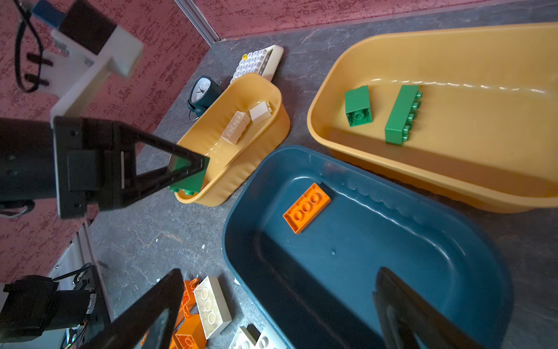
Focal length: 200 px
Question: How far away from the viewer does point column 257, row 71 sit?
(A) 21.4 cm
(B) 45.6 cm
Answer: B

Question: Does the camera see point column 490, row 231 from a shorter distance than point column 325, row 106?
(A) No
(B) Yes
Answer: B

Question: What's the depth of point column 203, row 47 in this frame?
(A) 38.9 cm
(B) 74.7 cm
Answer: B

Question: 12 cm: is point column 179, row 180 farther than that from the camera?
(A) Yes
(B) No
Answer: A

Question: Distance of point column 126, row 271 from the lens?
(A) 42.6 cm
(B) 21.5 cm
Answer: A

